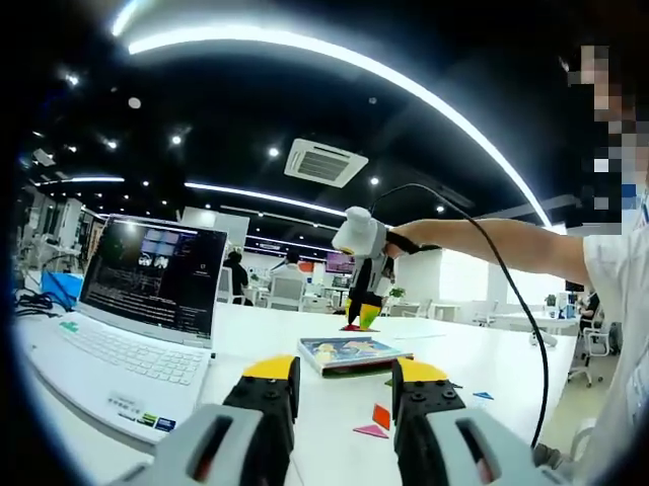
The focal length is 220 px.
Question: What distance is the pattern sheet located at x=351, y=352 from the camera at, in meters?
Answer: I'd say 0.380 meters.

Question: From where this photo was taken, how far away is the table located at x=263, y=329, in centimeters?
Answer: Roughly 50.9 centimeters from the viewpoint.

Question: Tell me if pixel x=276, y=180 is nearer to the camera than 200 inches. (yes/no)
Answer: yes

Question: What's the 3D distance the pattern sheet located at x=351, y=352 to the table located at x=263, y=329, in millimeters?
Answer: About 253 millimeters, straight-line.

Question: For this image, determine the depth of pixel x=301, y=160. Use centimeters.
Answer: Pixel x=301, y=160 sits about 240.6 centimeters away.

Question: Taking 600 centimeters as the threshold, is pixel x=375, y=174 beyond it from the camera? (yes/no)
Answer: no

